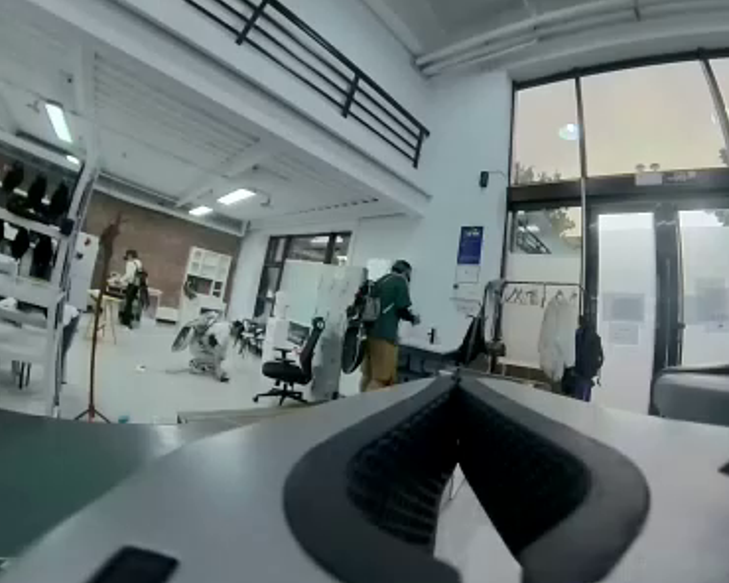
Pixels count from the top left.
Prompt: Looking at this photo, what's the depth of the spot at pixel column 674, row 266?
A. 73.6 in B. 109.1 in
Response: A.

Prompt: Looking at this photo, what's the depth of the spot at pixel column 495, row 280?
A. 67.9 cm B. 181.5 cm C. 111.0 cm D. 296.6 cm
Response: D.

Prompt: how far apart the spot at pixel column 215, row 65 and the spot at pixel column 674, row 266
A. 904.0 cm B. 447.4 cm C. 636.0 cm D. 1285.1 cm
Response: B.

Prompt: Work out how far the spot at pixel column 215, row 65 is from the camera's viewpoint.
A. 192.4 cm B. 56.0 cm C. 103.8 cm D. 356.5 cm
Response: A.

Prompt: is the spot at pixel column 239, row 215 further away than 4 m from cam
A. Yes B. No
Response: A.

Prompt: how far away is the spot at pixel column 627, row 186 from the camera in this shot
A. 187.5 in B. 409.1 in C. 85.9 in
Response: C.

